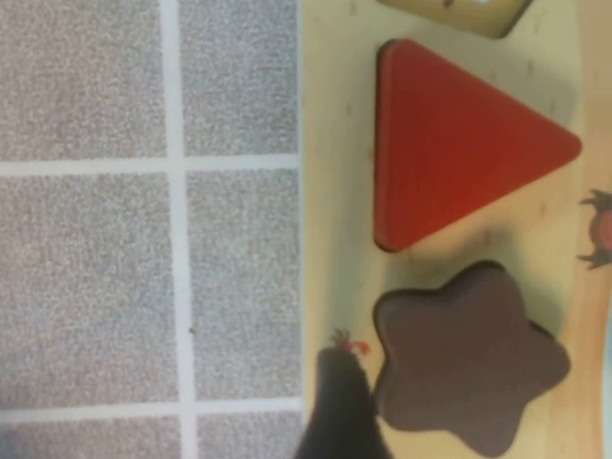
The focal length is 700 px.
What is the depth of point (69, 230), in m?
0.131
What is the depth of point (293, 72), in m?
0.127
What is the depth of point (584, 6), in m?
0.123
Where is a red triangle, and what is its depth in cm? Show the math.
Position in the image: (458, 143)
Opposite edges: (377, 145), (580, 149)
Size in the image = √((580 − 377)² + (149 − 145)²) = 203 px
Real size ≈ 3.5 cm
Distance = focal length × real size / size in the image = 700 × 3.5 / 203 = 12.1 cm
